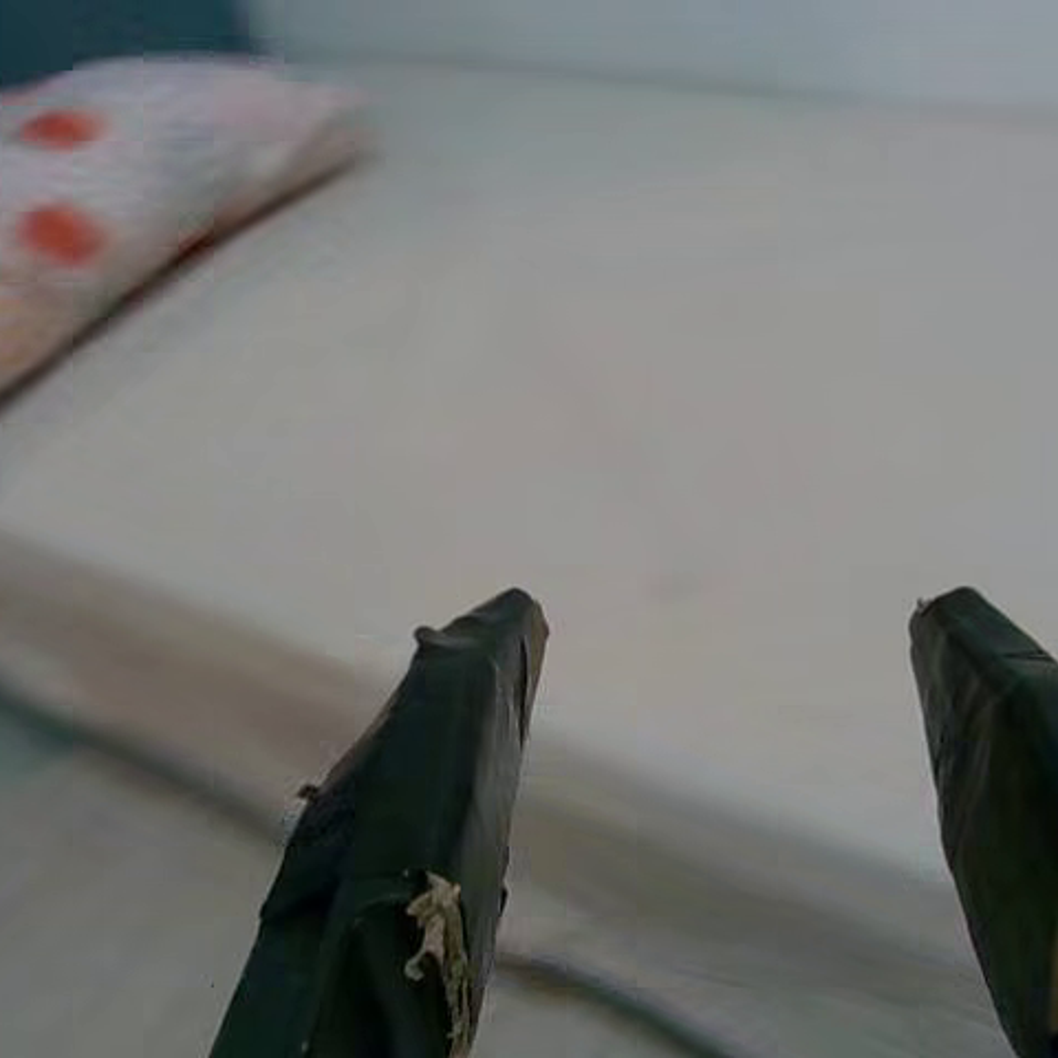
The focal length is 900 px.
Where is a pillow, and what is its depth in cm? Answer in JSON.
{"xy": [144, 175], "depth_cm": 79.6}
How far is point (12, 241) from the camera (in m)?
0.713
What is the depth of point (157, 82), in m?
0.851
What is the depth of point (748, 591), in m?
0.498
